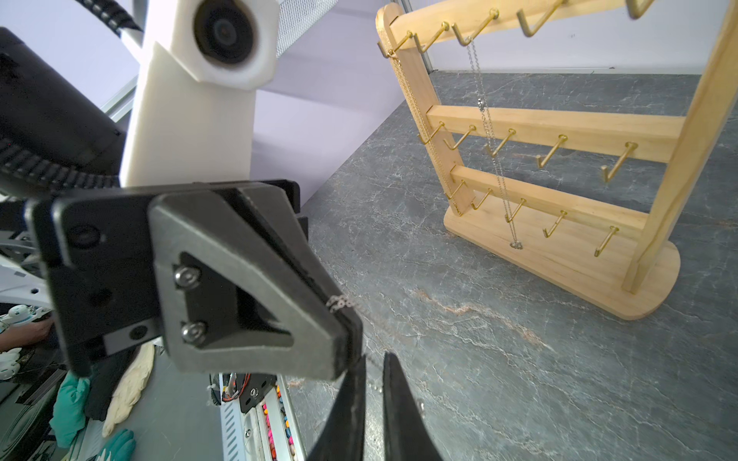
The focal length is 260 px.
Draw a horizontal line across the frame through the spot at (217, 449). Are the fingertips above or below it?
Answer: above
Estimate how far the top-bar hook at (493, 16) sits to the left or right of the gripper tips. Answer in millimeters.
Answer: right 76 mm
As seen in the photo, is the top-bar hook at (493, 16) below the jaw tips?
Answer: no
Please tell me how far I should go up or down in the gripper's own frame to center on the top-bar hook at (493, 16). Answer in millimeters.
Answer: up 125 mm
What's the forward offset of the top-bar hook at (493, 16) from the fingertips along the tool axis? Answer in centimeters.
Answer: 14.0 cm
